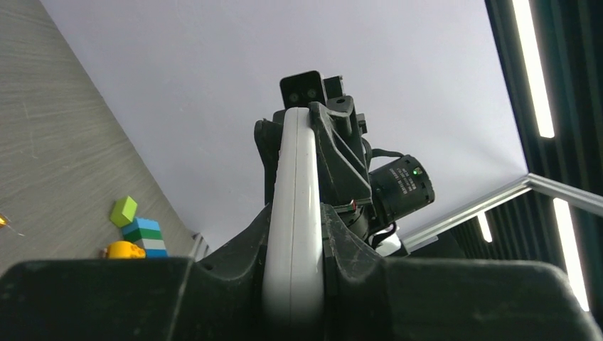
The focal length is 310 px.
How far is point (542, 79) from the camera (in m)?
2.078
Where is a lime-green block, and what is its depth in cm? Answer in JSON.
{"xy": [124, 209], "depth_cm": 52.7}
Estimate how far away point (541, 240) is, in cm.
286.6
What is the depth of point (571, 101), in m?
1.991
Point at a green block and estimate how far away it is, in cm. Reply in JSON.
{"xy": [141, 234], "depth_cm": 52.5}
